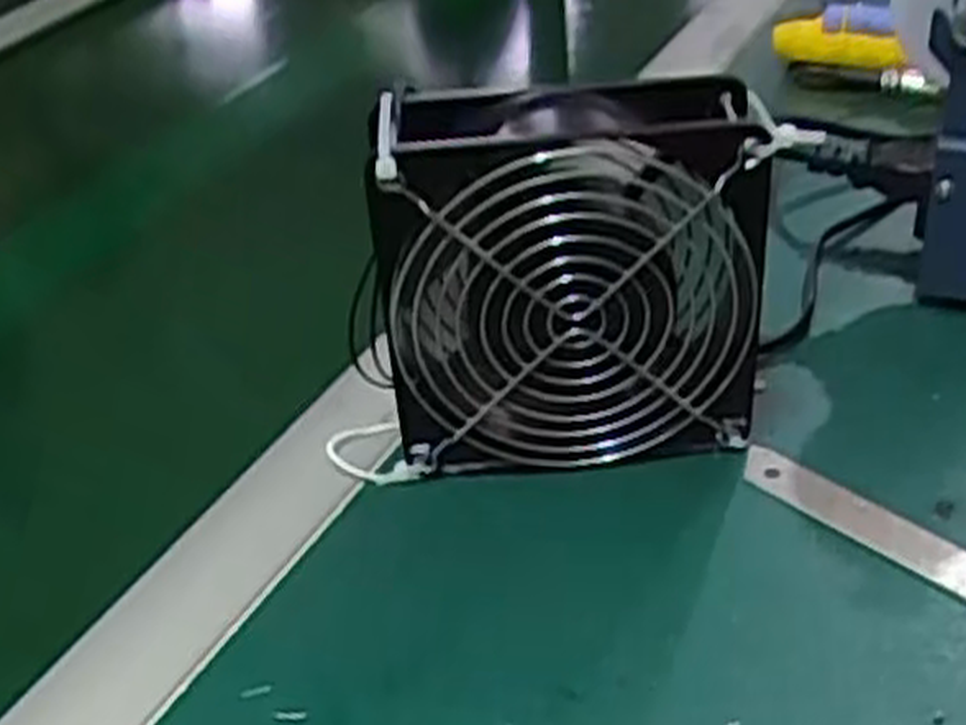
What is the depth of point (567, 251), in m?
0.385
